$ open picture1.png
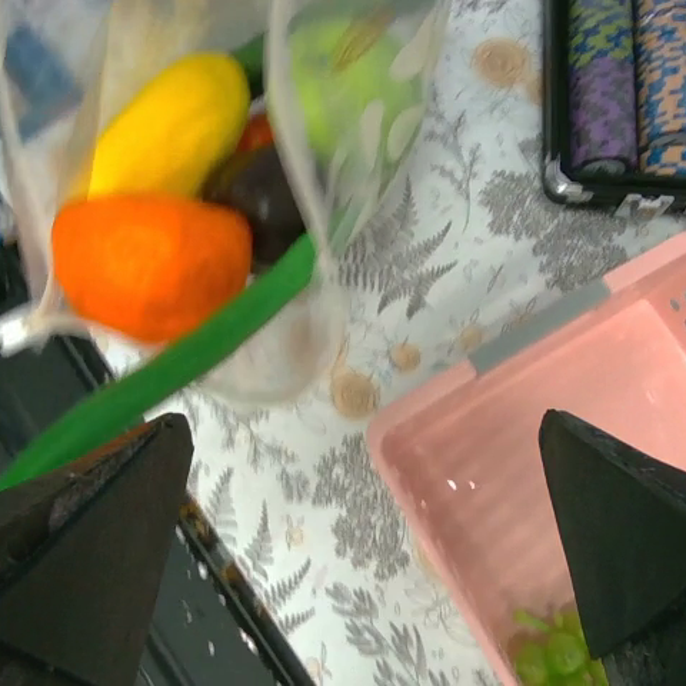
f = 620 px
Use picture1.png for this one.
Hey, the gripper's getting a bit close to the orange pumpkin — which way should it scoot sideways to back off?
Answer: right
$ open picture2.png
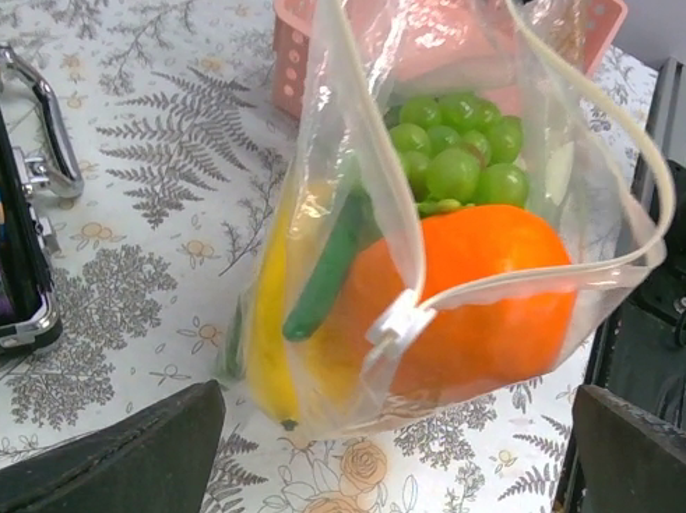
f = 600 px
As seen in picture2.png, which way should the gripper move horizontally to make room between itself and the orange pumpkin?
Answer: left
